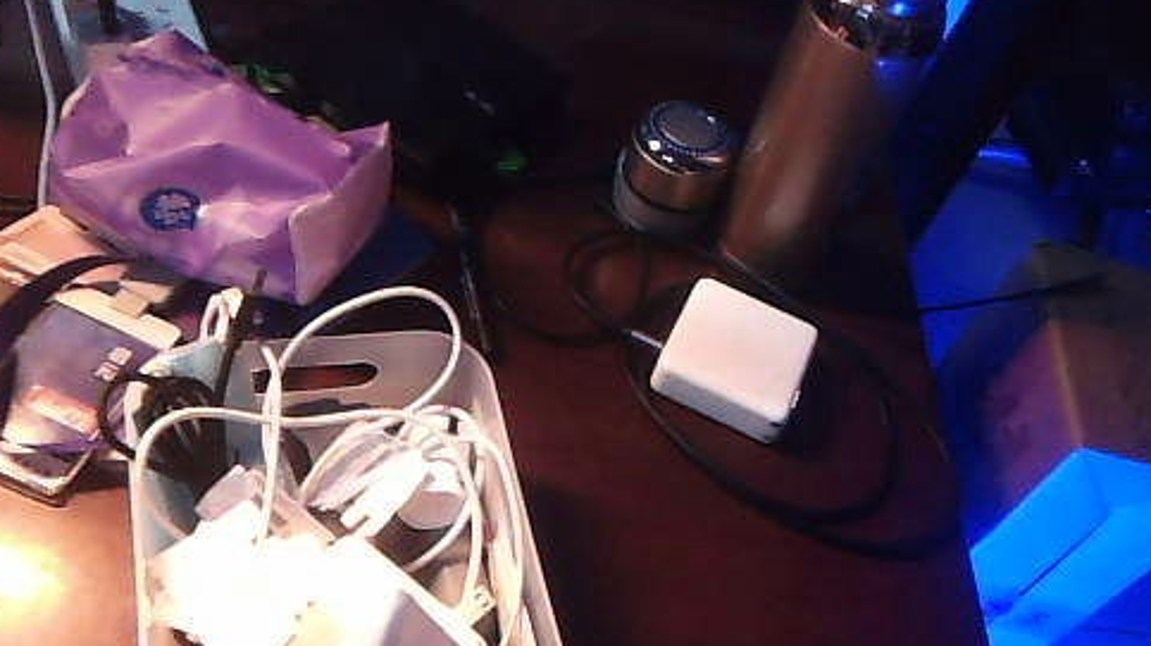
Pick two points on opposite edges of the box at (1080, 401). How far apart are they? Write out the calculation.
Actual size: about 23.8 cm
Edge pixels: (1042, 243), (1125, 586)
Apparent size = sqrt((1125 - 1042)^2 + (586 - 243)^2) = 353 px
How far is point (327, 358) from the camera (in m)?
0.497
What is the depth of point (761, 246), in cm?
65.9
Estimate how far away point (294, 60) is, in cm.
65.4
